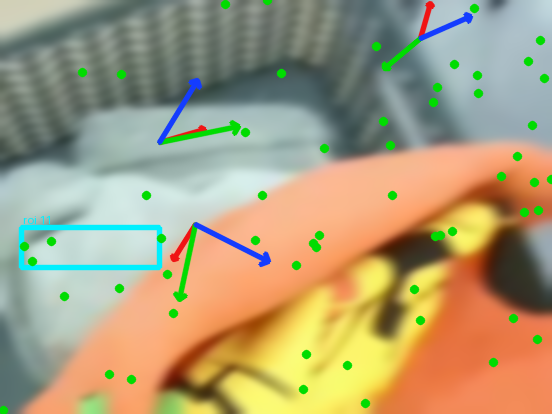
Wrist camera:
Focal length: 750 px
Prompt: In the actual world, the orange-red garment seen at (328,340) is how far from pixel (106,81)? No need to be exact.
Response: The estimated distance from pixel (106,81) to the orange-red garment seen at (328,340) is 288 mm.

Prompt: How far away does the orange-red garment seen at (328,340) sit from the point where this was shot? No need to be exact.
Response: The orange-red garment seen at (328,340) sits 181 mm from the camera.

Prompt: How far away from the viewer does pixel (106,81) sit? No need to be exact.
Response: From the viewpoint of this photo, pixel (106,81) is 425 mm away.

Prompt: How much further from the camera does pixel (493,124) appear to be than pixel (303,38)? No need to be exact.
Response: Relative to pixel (303,38), pixel (493,124) is further back by 1033 mm.

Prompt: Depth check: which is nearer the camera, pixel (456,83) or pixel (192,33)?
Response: Comparing how far pixel (456,83) and pixel (192,33) are from the camera, the nearer is pixel (192,33).

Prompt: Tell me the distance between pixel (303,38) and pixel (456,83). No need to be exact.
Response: Measured in 3D, the distance from pixel (303,38) to pixel (456,83) is 1123 mm.

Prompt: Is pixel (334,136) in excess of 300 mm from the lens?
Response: Yes

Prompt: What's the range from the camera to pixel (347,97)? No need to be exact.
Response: The depth of pixel (347,97) is 468 mm.

